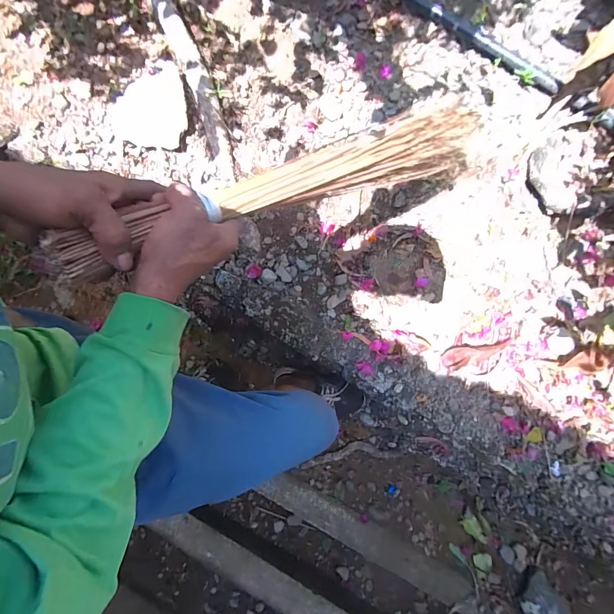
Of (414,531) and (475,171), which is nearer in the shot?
(475,171)

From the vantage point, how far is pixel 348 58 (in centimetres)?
85.7

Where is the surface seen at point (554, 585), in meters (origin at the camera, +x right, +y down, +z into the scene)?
(0.854, 0.961, 1.162)

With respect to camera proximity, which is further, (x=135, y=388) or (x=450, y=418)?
(x=450, y=418)

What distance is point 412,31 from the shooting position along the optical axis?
865mm

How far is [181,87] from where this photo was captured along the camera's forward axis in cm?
78.9

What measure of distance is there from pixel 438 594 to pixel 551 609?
343 mm

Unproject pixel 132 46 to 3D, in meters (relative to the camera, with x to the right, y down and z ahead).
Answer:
(-0.427, -0.638, 0.824)

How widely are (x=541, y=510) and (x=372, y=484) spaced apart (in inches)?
20.69

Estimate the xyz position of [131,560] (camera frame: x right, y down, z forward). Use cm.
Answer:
(-63.8, 92.1, 122.3)

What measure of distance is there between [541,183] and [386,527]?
3.998ft

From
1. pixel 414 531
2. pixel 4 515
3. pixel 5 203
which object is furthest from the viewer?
pixel 414 531

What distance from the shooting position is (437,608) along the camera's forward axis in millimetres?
1320

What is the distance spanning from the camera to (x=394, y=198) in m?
0.856

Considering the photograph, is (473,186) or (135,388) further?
(473,186)

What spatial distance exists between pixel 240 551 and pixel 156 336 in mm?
1268

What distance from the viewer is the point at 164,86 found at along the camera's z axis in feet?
2.603

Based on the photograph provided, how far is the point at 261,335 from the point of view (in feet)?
3.155

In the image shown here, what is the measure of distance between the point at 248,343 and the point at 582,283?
884mm

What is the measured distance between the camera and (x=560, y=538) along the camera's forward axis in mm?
978

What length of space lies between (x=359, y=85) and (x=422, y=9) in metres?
0.244

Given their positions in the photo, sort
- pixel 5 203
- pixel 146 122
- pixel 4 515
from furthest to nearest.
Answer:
pixel 146 122 → pixel 5 203 → pixel 4 515

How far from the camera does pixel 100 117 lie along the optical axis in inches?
31.75
